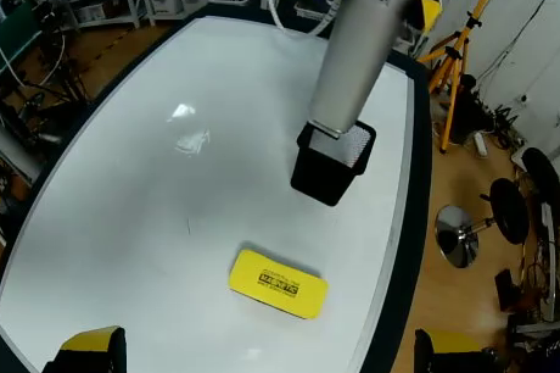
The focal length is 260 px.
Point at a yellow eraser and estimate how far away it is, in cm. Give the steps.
Position in the image: (268, 282)
Edge pixels: (234, 267), (322, 303)
Size in the image = sqrt((322 - 234)^2 + (303 - 267)^2) = 95 px
Actual size ≈ 10.7 cm
Depth = focal length * actual size / size in the image = 260 * 10.7 / 95 = 29.3 cm
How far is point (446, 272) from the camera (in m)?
1.138
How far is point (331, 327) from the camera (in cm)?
29.2
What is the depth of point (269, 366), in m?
0.272
